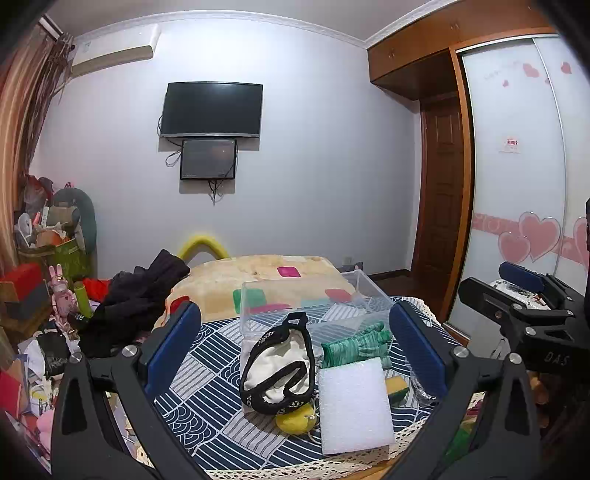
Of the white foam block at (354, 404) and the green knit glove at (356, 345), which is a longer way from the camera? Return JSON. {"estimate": "green knit glove"}
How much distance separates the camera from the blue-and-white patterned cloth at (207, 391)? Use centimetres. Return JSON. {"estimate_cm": 25.8}
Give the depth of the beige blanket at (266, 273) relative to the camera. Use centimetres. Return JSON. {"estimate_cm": 91.7}
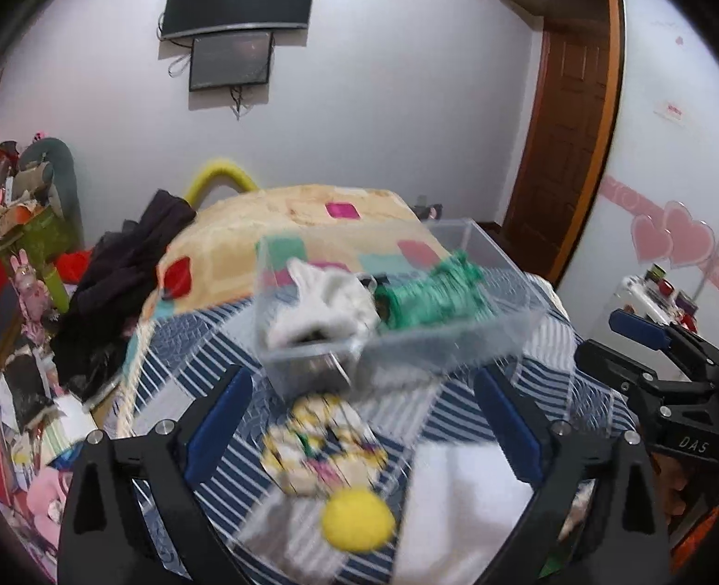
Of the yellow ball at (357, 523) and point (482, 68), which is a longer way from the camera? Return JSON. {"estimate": "point (482, 68)"}
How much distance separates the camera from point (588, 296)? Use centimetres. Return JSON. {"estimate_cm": 104.4}
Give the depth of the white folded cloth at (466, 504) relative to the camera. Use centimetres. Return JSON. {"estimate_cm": 12.5}
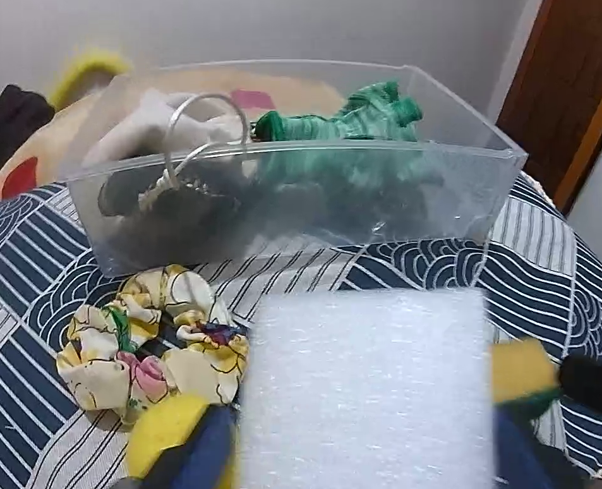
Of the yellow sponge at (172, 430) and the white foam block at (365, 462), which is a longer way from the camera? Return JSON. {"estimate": "yellow sponge"}
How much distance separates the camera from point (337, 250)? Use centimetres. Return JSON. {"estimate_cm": 23.2}
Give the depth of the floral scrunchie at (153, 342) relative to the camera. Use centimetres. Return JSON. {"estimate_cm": 17.7}
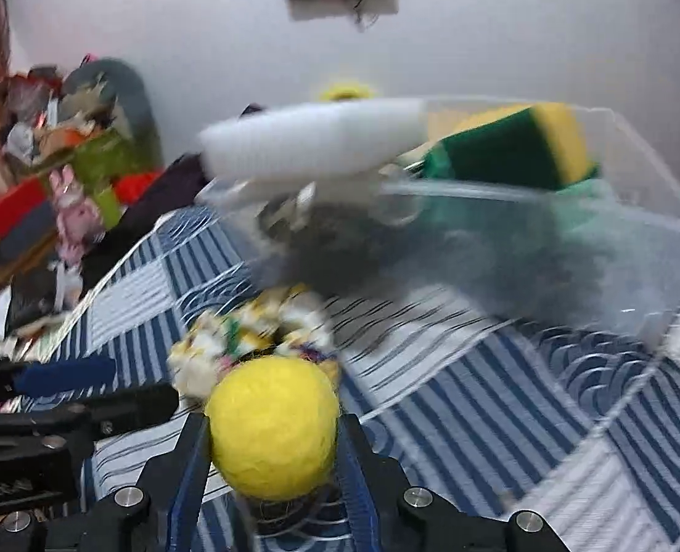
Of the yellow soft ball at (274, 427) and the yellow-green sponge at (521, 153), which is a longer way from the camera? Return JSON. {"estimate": "yellow-green sponge"}
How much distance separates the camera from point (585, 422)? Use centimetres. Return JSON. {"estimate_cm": 13.2}
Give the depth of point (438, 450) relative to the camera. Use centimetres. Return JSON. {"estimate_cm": 13.8}
